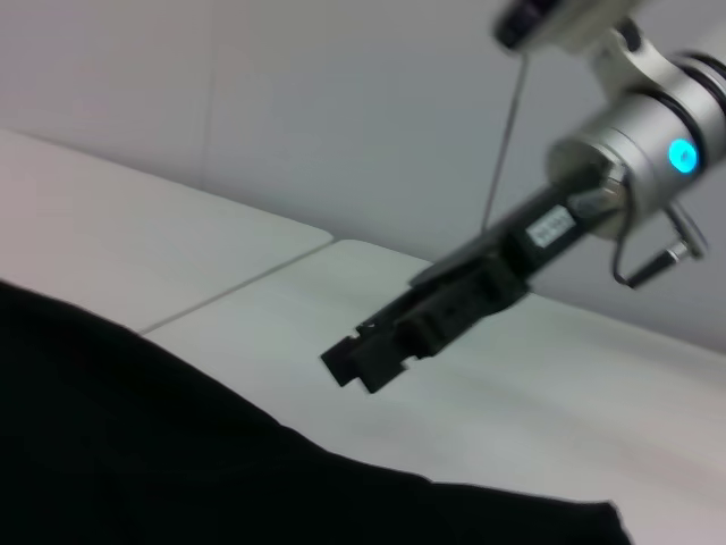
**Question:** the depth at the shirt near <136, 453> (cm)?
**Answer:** 37.1 centimetres

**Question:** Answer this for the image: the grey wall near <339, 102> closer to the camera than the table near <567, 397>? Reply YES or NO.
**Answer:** NO

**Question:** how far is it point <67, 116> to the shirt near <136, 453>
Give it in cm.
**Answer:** 70.5 centimetres

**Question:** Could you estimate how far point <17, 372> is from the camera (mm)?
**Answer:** 423 millimetres

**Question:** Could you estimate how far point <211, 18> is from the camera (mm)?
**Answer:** 829 millimetres

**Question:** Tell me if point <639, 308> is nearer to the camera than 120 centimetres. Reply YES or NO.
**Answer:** YES

